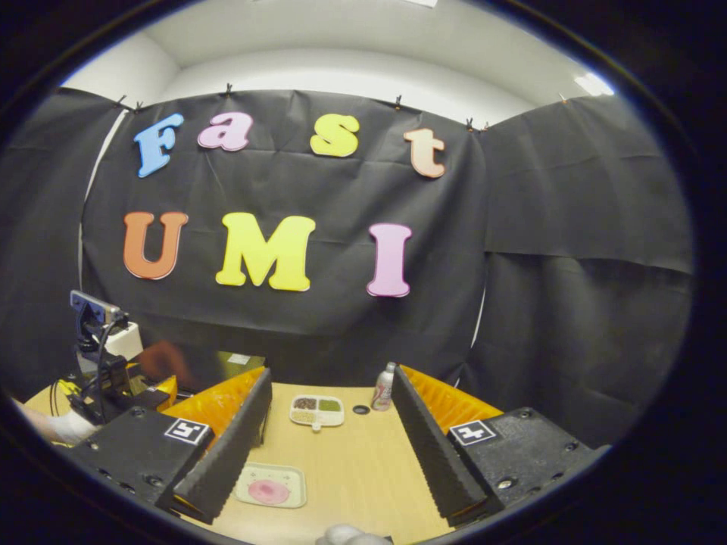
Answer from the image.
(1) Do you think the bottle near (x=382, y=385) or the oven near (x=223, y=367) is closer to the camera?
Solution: The oven.
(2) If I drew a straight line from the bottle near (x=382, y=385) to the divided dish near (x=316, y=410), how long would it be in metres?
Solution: About 0.213 meters.
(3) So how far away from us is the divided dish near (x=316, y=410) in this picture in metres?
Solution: About 0.592 meters.
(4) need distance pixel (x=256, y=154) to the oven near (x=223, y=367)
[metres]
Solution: About 0.868 meters.
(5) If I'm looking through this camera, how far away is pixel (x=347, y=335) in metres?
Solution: About 0.836 meters.
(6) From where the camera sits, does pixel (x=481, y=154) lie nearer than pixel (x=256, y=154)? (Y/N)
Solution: N.
